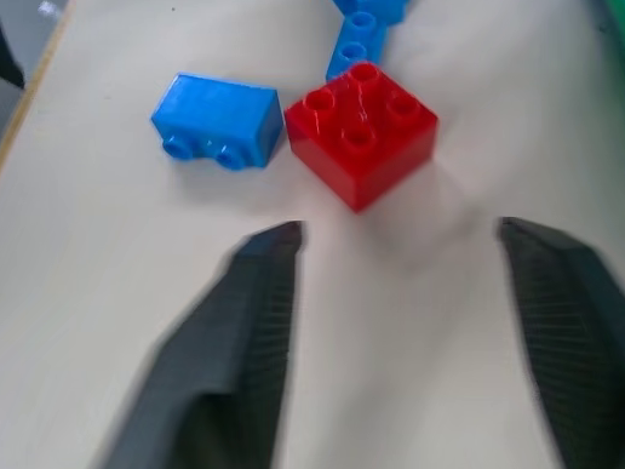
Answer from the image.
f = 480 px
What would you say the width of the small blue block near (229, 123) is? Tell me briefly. 0.023 metres, roughly.
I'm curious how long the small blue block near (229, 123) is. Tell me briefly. It measures roughly 0.036 metres.
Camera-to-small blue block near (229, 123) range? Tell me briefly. Roughly 0.138 metres from the viewpoint.
